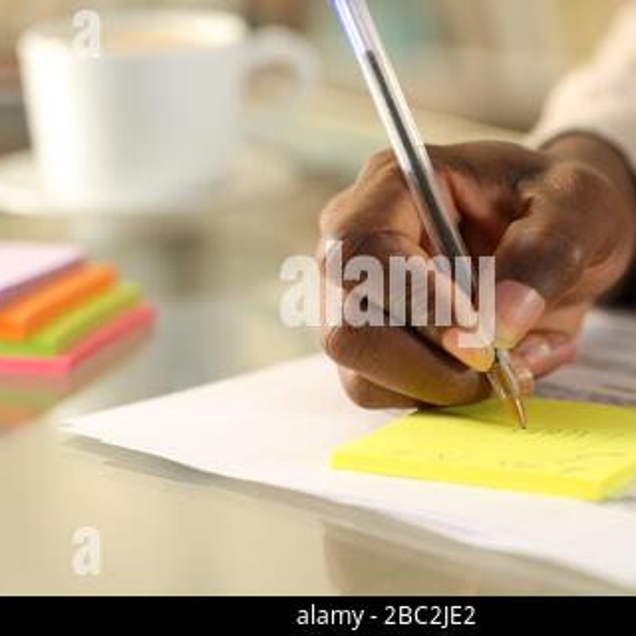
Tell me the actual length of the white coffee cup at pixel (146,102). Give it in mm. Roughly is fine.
126
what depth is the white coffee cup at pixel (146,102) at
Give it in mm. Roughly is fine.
1053
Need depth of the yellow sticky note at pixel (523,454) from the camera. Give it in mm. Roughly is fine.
715
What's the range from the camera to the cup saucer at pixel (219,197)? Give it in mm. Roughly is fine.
1062
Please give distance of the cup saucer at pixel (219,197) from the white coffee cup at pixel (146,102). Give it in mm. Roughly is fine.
52
